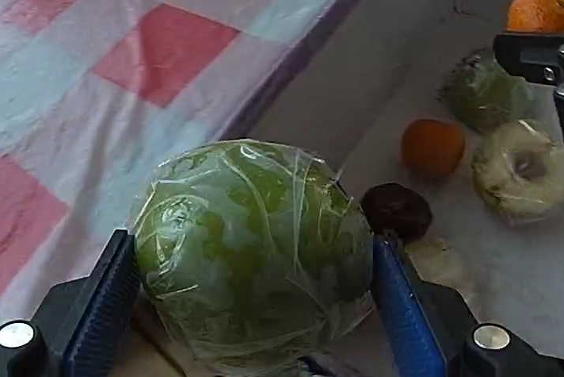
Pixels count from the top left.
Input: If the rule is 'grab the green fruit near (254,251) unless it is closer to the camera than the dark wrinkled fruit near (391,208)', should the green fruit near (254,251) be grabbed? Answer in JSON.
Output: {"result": "no"}
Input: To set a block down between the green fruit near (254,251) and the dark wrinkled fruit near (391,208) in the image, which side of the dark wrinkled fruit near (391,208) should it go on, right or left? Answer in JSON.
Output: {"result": "left"}
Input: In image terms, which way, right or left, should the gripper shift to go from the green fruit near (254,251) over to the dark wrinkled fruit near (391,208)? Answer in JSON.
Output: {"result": "right"}
